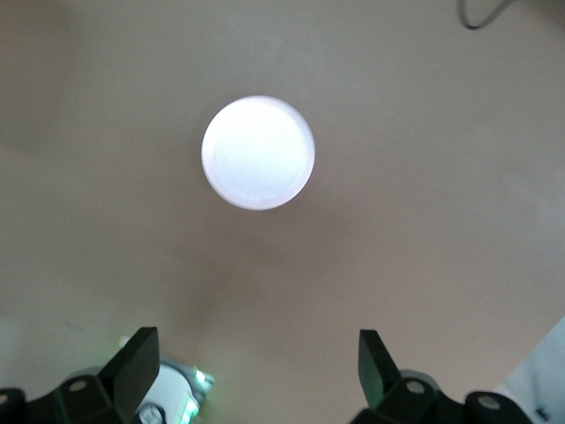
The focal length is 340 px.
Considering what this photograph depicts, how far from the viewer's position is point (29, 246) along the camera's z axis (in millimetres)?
622

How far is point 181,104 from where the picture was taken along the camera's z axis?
0.555m

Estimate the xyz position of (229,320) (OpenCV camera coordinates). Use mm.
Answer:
(-110, 214, 684)

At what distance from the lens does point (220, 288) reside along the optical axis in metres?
0.661

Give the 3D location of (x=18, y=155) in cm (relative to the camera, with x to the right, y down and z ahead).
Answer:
(-45.0, -9.7, 57.1)

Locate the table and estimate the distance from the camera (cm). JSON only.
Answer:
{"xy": [260, 370], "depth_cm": 72.4}

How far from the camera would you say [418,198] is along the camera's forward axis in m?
0.618

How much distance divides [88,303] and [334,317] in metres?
0.485

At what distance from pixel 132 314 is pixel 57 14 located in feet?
1.725

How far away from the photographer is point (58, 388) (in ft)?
0.340

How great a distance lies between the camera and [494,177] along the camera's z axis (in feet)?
1.999

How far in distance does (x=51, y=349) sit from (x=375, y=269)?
675mm

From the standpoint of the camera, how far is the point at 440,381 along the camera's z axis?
0.749 m

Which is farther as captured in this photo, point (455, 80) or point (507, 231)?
point (507, 231)

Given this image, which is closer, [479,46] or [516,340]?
[479,46]

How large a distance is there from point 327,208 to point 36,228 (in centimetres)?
52.6

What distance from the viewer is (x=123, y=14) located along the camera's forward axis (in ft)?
1.681

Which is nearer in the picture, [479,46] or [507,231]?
[479,46]
